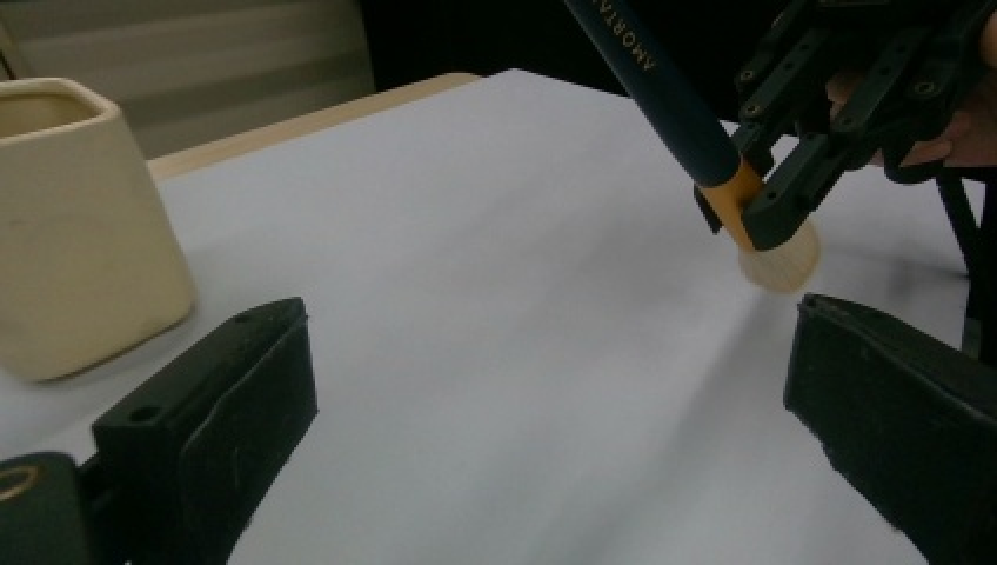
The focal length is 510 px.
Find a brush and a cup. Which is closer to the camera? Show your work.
Brush: at (659, 81), depth ≈ 14.0 cm
Cup: at (74, 224), depth ≈ 20.6 cm
Compare the depths: 14.0 < 20.6
Closer to the camera: brush
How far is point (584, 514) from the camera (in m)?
0.19
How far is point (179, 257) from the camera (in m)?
0.25
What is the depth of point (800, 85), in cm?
20.5
